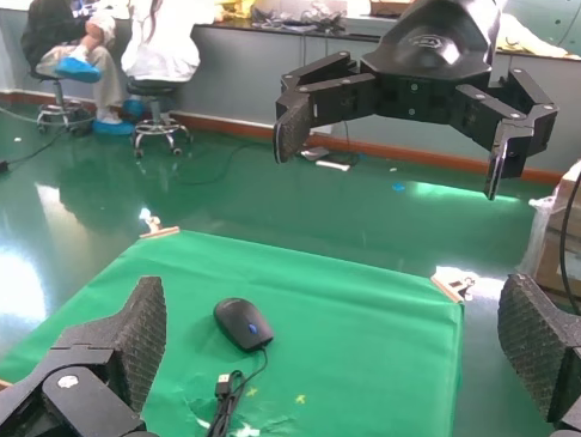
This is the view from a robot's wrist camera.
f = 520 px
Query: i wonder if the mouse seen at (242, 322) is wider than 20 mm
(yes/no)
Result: Yes
